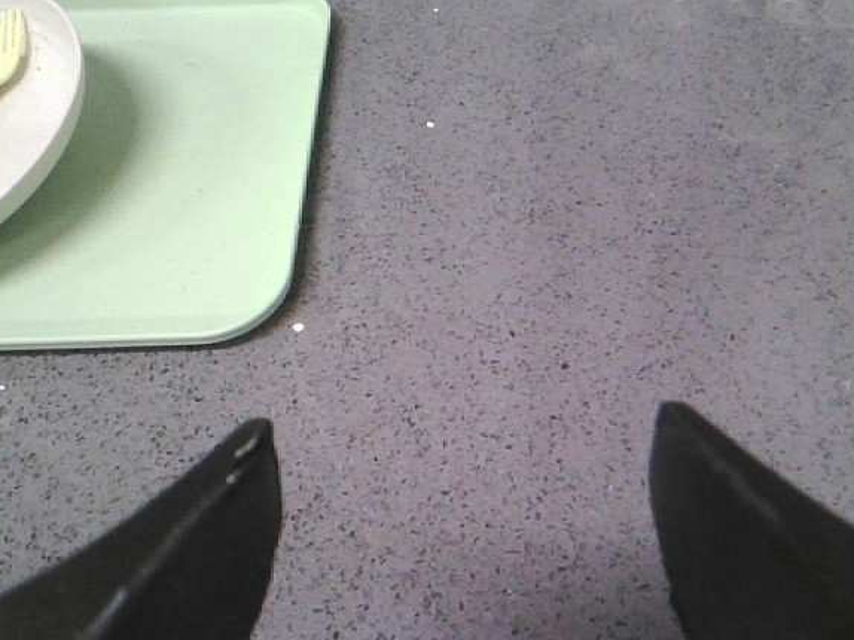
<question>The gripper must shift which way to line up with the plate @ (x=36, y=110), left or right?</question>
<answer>Left</answer>
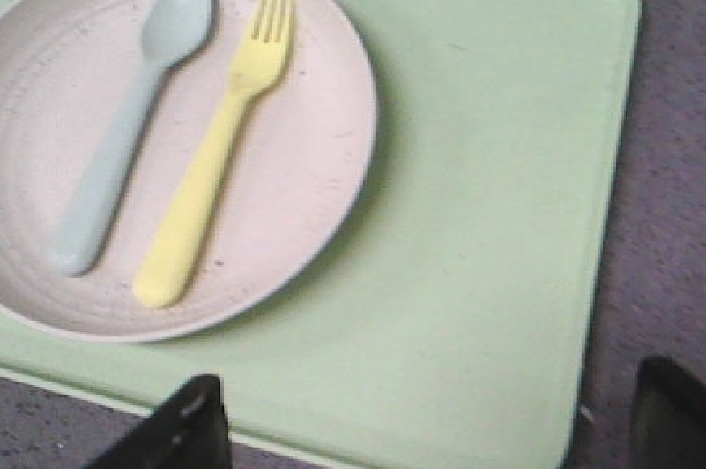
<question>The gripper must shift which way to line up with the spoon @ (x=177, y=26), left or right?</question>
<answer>Left</answer>
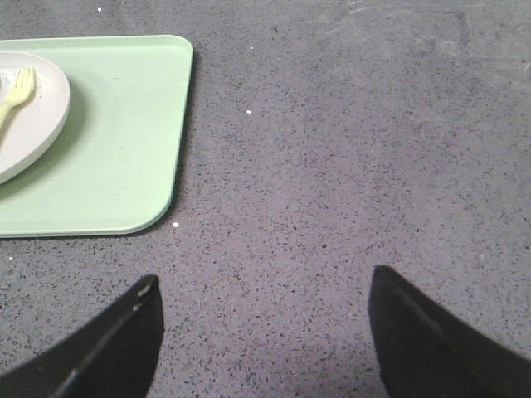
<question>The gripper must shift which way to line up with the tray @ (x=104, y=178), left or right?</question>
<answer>Left</answer>
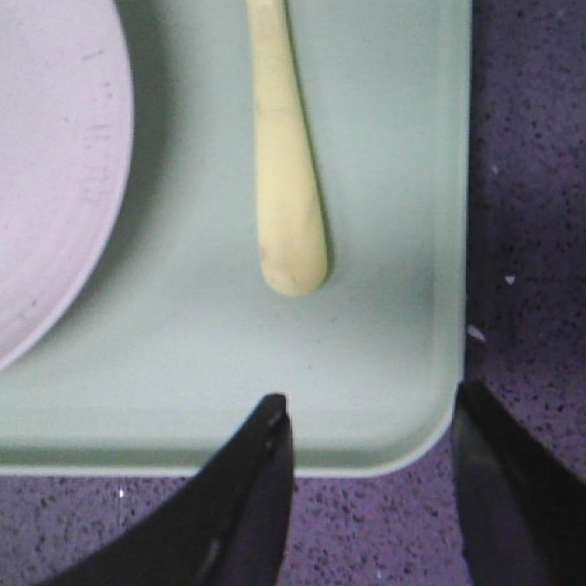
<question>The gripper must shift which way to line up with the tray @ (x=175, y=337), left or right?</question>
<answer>Left</answer>
